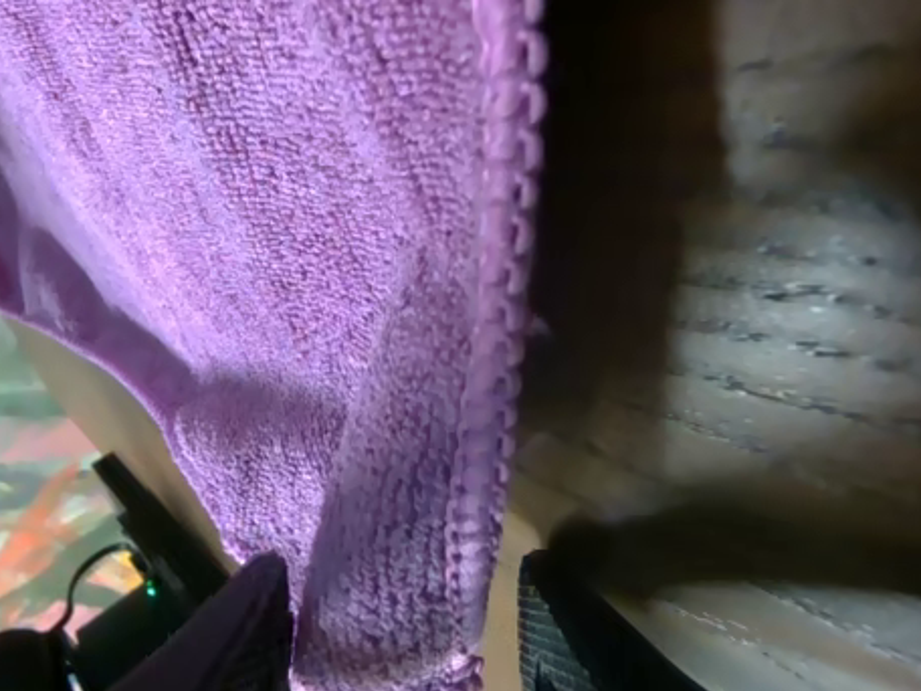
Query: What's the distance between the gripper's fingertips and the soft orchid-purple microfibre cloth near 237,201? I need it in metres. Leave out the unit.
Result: 0.063
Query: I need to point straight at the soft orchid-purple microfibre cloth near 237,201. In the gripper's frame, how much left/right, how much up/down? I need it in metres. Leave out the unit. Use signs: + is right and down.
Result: -0.024, -0.052
